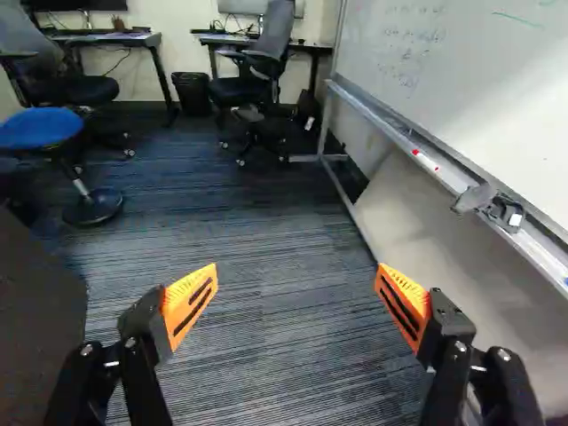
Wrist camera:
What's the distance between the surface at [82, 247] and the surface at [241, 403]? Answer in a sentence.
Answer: That's roughly 1.14m.
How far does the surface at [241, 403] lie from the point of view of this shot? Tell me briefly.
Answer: Around 0.73m.
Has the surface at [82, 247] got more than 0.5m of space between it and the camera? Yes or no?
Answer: yes
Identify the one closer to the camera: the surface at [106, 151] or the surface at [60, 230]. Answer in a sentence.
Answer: The nearer one is the surface at [60, 230].
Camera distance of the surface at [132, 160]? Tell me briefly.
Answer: Around 1.74m.
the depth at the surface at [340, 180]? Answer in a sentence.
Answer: The camera is 1.73m from the surface at [340, 180].
